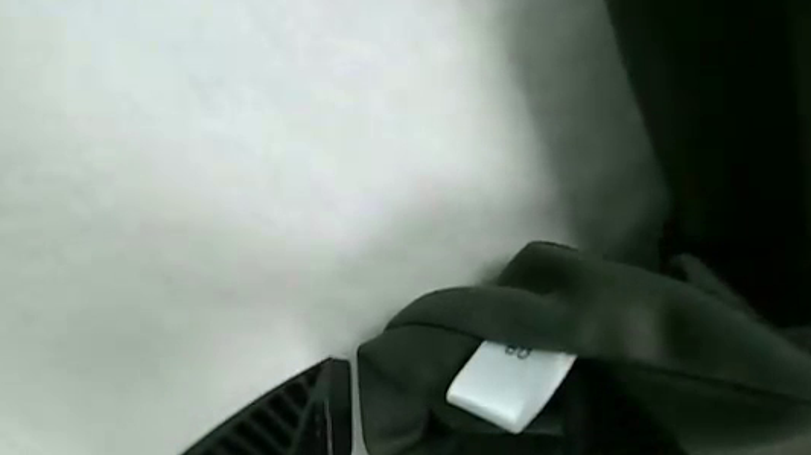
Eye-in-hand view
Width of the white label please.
0.015 metres

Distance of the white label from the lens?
0.116 metres

